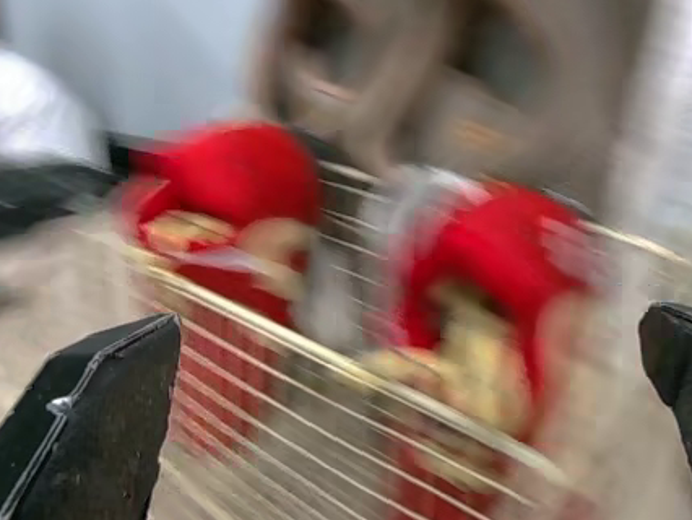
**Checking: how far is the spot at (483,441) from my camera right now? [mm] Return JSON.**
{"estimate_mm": 164}

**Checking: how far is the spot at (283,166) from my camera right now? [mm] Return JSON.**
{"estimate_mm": 245}

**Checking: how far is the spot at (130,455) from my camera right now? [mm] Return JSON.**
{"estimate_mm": 81}

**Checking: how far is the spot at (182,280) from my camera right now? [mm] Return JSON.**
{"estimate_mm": 252}

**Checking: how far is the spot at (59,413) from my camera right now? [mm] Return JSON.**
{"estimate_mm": 67}

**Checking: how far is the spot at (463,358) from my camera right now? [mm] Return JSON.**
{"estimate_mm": 176}

